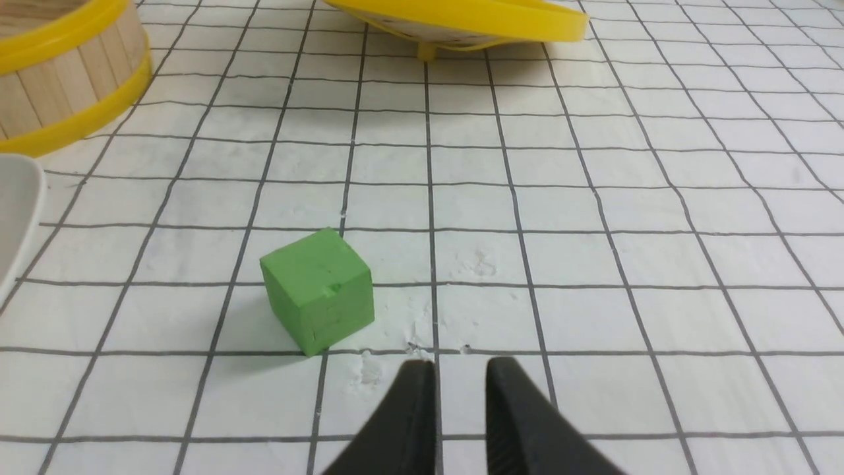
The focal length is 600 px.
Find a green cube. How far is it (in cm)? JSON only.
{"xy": [318, 276], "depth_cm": 24.3}
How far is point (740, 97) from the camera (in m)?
0.428
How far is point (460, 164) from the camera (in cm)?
36.0
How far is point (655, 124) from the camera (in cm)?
39.8
